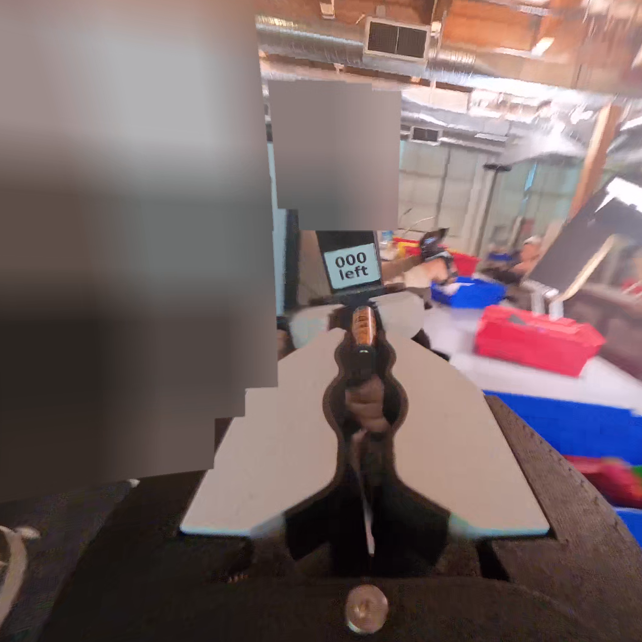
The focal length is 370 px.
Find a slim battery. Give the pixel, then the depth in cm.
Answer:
(363, 330), 14.2 cm

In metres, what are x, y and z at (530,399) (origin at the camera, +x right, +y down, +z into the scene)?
(0.291, 0.112, 0.463)

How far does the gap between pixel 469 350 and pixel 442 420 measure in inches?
38.97

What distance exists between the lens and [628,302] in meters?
2.307

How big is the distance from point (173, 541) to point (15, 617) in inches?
8.21

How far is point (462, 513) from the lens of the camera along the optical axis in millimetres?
60

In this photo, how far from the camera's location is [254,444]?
0.261 feet

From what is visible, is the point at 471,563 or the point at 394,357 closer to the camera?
the point at 471,563

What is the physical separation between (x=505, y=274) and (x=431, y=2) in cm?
309.7

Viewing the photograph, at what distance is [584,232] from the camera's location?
46.32 inches

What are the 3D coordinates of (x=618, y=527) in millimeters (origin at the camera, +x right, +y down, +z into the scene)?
(53, 37, 55)

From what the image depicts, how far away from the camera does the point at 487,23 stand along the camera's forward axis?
4329 millimetres

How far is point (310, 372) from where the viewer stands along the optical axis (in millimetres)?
103

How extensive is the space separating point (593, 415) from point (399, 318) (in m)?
0.470

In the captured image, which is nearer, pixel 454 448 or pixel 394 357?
pixel 454 448

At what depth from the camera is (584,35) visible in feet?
13.304

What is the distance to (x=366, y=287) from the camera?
29.7 cm
